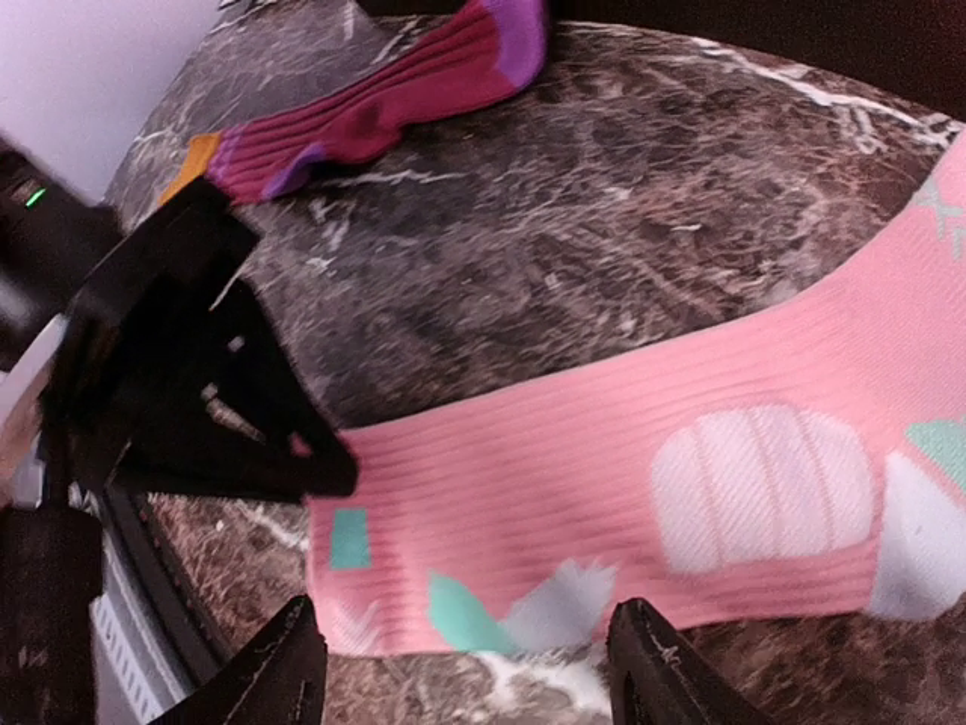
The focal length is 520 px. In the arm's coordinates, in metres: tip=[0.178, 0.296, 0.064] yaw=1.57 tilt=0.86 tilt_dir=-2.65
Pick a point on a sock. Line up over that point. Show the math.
Sock: at (480, 59)
Spot straight below the gripper: (562, 588)
Offset right in the image ≈ -0.026 m
Offset up in the image ≈ 0.225 m
Image right, in the arm's axes = (cos(yaw), sin(yaw)) = (cos(1.57), sin(1.57)) = (0.001, 1.000)
Image up, in the arm's axes = (-sin(yaw), cos(yaw)) = (-1.000, 0.001)
Move = offset right × image right + offset up × image up = -0.026 × (0.001, 1.000) + 0.225 × (-1.000, 0.001) = (-0.225, -0.026) m
Target = tip + move = (0.178, 0.296) + (-0.225, -0.026) = (-0.047, 0.270) m
Distance to move = √((-0.225)² + (-0.026)²) = 0.226 m
Lined up already (within 0.02 m)? 0.226 ≥ 0.02, so no
